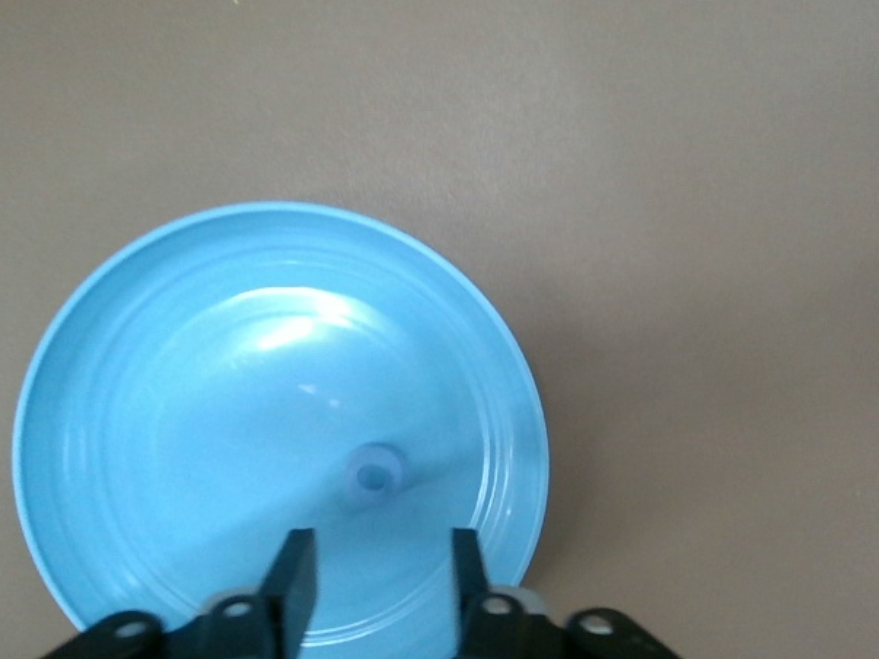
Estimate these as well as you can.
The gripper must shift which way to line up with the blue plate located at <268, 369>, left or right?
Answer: left
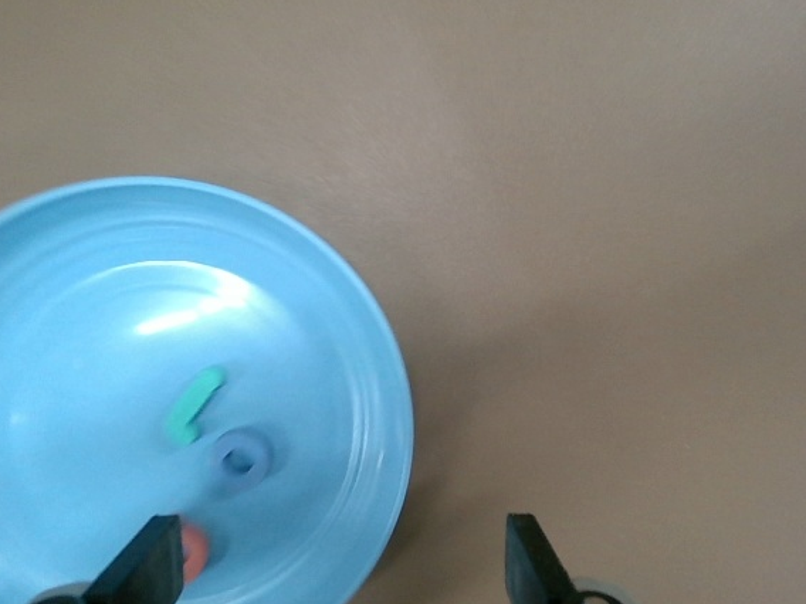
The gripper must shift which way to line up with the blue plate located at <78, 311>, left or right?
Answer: left
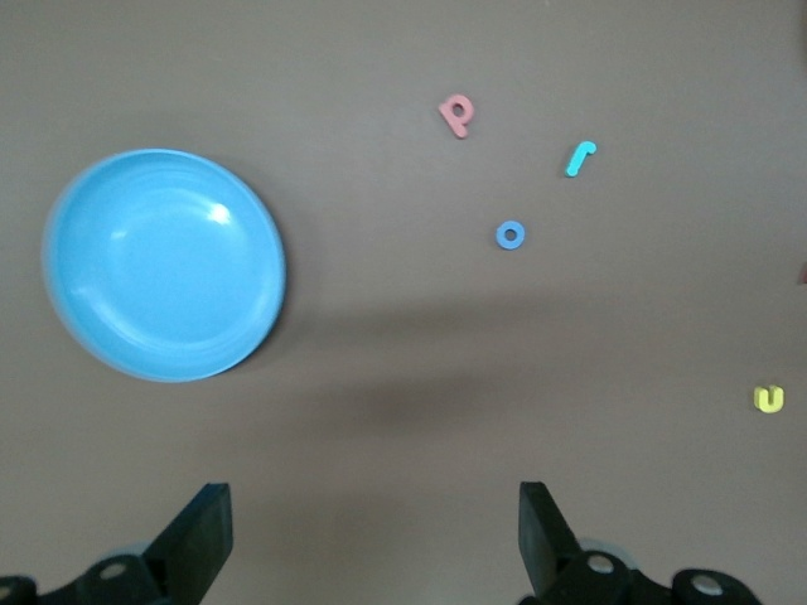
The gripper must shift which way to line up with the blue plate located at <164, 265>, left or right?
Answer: left
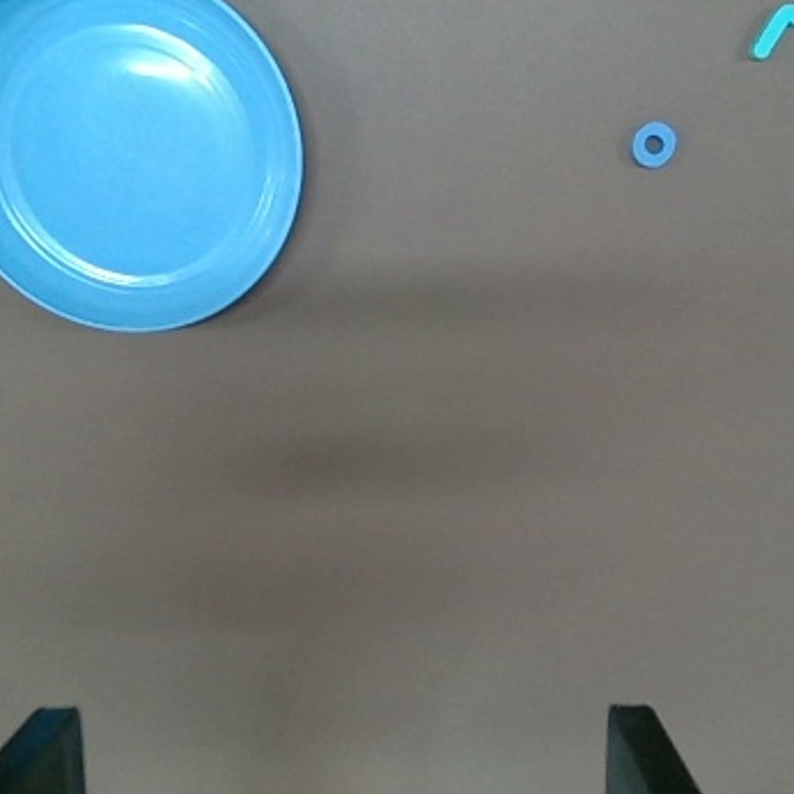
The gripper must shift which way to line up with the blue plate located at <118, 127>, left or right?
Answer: left
